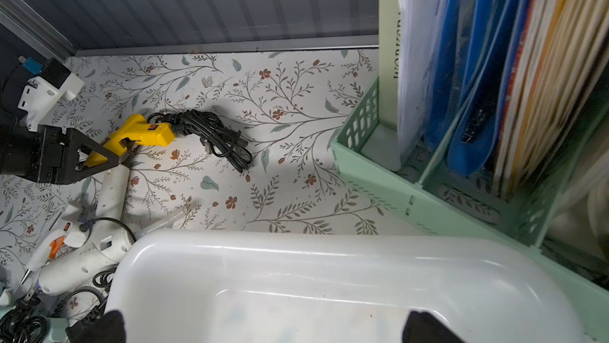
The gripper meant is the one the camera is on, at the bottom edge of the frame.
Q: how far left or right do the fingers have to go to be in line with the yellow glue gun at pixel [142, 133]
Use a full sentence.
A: The TCP must translate sideways to align with the yellow glue gun at pixel [142, 133], by 19.9cm to the left.
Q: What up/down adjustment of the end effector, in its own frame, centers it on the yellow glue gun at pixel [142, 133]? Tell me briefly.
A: Move 7.8cm down.
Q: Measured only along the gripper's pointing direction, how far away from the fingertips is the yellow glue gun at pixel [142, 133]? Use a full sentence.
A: Along where the gripper points, the separation between its tips and the yellow glue gun at pixel [142, 133] is 35.2cm.
